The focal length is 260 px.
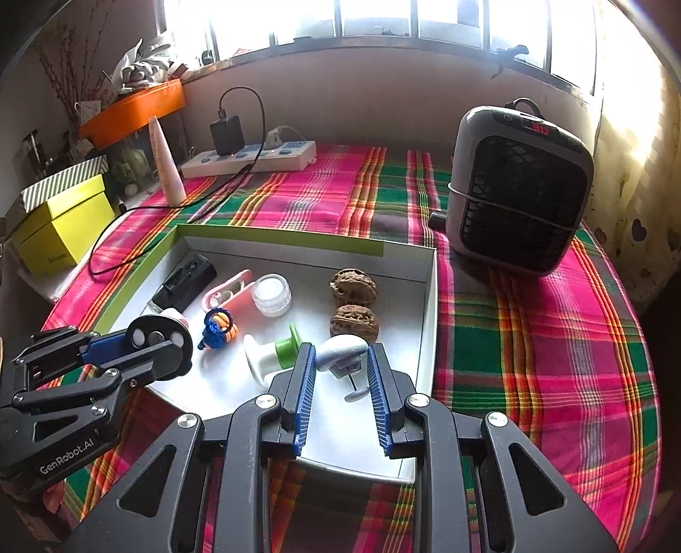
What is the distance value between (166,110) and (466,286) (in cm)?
61.7

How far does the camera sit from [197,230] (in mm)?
220

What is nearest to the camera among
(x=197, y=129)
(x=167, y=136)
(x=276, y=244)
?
(x=276, y=244)

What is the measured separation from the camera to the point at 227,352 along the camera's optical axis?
0.167m

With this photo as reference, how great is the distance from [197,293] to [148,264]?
62mm

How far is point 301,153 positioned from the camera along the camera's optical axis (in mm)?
348

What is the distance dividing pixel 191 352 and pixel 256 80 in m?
0.535

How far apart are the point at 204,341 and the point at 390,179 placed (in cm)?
29.2

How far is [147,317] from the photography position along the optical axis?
5.01 inches

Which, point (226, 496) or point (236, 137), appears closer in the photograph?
point (226, 496)

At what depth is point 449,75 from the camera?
12.73 inches

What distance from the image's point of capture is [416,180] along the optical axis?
323 millimetres

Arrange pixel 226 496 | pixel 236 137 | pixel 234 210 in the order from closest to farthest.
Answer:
1. pixel 226 496
2. pixel 234 210
3. pixel 236 137

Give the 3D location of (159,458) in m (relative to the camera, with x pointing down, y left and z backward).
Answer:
(0.048, 0.050, -0.048)

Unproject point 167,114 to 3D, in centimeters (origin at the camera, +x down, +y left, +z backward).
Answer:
(-36.1, 36.2, -37.4)

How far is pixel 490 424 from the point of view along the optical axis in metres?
0.062

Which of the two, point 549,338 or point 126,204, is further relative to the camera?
point 126,204

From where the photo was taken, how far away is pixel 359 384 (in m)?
0.148

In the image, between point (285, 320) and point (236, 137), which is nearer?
point (285, 320)

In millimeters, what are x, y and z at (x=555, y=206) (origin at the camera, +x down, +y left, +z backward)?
(-57, -158, -136)

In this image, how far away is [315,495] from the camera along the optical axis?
10.6 centimetres

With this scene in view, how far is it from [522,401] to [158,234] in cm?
41.6

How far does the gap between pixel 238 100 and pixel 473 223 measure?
0.535 metres
